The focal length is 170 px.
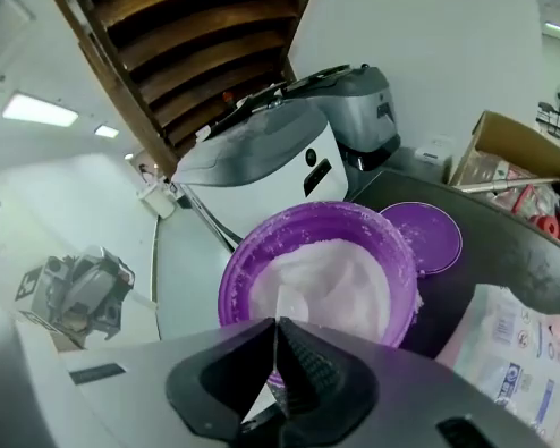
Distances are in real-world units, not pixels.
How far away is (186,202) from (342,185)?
67.2 centimetres

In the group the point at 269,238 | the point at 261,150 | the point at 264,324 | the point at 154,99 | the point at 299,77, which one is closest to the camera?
the point at 264,324

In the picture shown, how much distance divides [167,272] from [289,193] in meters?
2.326

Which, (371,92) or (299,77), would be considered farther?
(299,77)

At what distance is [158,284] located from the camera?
1941mm

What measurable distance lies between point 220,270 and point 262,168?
148.9 centimetres

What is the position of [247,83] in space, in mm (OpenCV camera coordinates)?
(-302, -1321, 1351)

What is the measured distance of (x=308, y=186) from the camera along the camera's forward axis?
0.506m

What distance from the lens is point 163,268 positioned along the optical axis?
6.990 feet

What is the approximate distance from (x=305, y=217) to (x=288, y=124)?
0.340 m

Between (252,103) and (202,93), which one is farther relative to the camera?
(202,93)

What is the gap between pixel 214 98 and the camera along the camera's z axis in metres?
1.302

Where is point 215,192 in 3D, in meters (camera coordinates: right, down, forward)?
(-0.176, -0.088, 0.452)

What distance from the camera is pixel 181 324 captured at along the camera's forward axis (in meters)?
1.388

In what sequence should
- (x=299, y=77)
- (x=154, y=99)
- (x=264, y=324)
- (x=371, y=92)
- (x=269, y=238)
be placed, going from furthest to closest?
(x=299, y=77), (x=154, y=99), (x=371, y=92), (x=269, y=238), (x=264, y=324)

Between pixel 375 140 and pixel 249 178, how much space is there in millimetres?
791

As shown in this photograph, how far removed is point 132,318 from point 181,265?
86.5 centimetres

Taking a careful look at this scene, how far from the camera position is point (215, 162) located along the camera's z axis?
0.416 metres

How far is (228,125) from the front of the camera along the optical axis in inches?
18.99

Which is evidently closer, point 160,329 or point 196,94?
point 196,94

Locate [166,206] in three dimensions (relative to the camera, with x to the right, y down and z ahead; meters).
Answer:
(-2.468, -0.393, 3.325)

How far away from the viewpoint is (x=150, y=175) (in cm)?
320.9

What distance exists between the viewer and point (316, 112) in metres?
0.495
